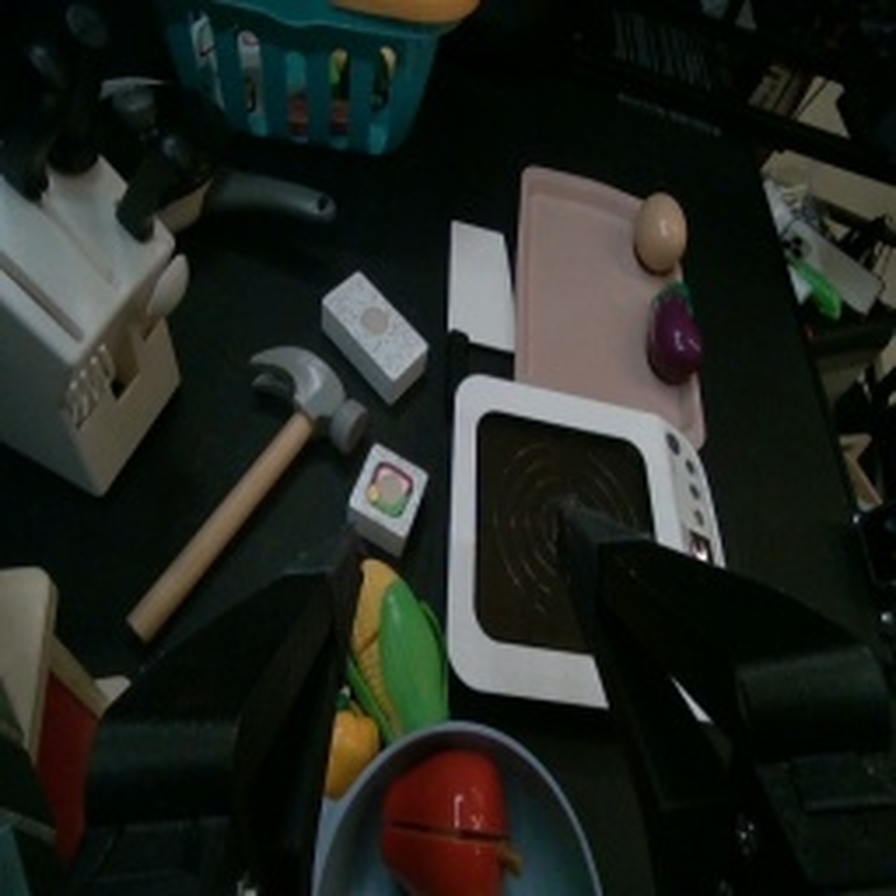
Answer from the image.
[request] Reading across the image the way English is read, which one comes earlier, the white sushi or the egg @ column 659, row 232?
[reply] the white sushi
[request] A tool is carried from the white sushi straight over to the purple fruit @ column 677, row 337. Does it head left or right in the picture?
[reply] right
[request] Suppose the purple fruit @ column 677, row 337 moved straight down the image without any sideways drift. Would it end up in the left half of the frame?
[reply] no
